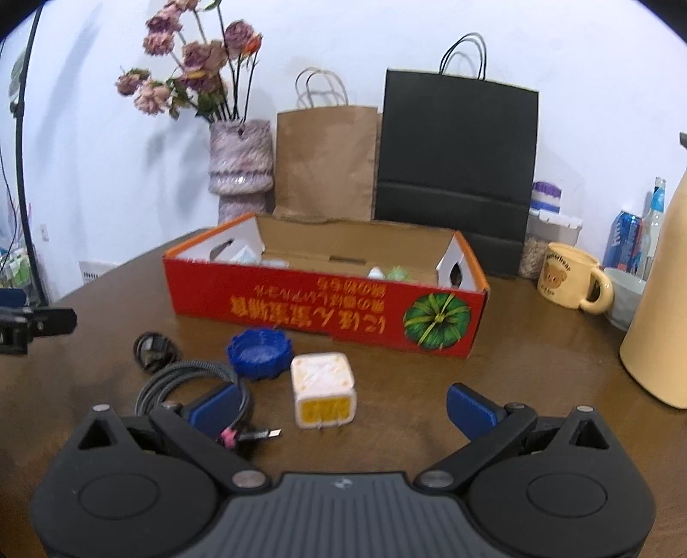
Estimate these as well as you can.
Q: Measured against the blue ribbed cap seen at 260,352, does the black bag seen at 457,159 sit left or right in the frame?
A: right
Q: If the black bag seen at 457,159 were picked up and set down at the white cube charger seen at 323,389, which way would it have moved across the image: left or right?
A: left
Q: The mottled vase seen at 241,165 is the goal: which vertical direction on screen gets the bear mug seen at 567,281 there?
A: up
